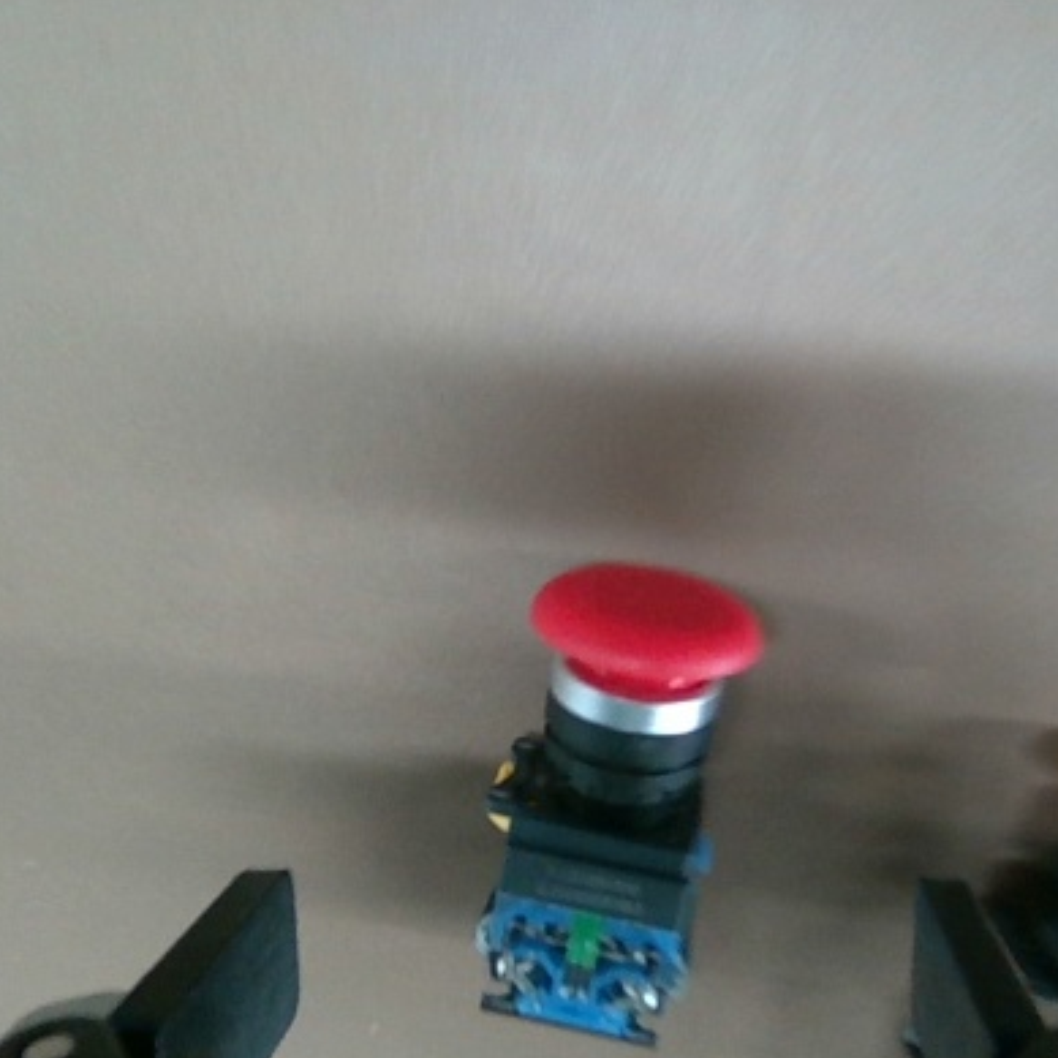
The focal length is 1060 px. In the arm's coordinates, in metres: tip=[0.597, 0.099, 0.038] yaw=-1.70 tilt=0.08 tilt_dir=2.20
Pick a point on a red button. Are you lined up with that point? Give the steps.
Red button: at (626, 803)
Where the gripper would land: (625, 853)
Error right in the image ≈ 0.000 m
Error up in the image ≈ 0.009 m
Image right, in the arm's axes = (cos(yaw), sin(yaw)) = (cos(-1.70), sin(-1.70)) = (-0.129, -0.992)
Image up, in the arm's axes = (-sin(yaw), cos(yaw)) = (0.992, -0.129)
Move = error right × image right + error up × image up = 0.000 × (-0.129, -0.992) + 0.009 × (0.992, -0.129) = (0.009, -0.001) m
New position = tip + move = (0.597, 0.099) + (0.009, -0.001) = (0.606, 0.098) m
Length of the move = √(0.009² + (-0.001)²) = 0.009 m
Lined up (within 0.02 m)? 0.009 < 0.02, so yes
